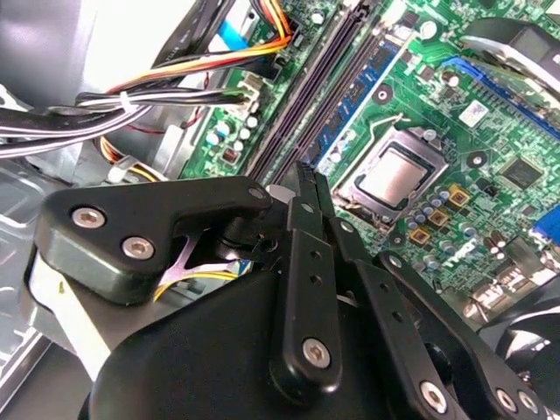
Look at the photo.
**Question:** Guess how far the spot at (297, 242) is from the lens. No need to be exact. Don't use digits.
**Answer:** four inches

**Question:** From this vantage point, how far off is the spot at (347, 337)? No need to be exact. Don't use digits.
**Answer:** three inches

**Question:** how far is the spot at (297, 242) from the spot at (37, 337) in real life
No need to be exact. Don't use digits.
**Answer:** six inches

